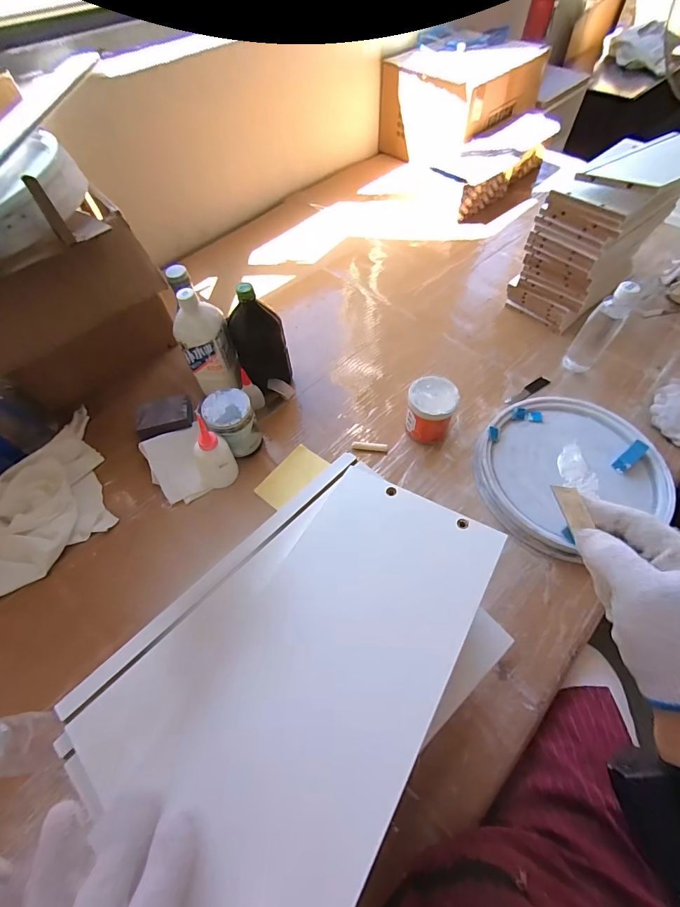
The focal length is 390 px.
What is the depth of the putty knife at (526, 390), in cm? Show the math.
Edge pixels: (508, 404), (546, 378)
True size across the view ≈ 9.3 cm
Apparent size = √((546 - 508)² + (404 - 378)²) = 46 px
Depth = focal length · true size / apparent size = 390 · 9.3 / 46 = 78.8 cm
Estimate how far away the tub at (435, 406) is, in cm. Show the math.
Edge pixels: (431, 375), (431, 445)
True size across the view ≈ 12.3 cm
Apparent size = 445 - 375 = 70 px
Depth = focal length · true size / apparent size = 390 · 12.3 / 70 = 68.5 cm
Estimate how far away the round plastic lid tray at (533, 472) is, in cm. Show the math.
Edge pixels: (475, 478), (673, 478)
True size across the view ≈ 33.6 cm
Apparent size = 673 - 475 = 198 px
Depth = focal length · true size / apparent size = 390 · 33.6 / 198 = 66.2 cm
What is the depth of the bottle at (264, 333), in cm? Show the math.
Edge pixels: (246, 282), (284, 398)
True size across the view ≈ 22.5 cm
Apparent size = √((284 - 246)² + (398 - 282)²) = 122 px
Depth = focal length · true size / apparent size = 390 · 22.5 / 122 = 71.9 cm
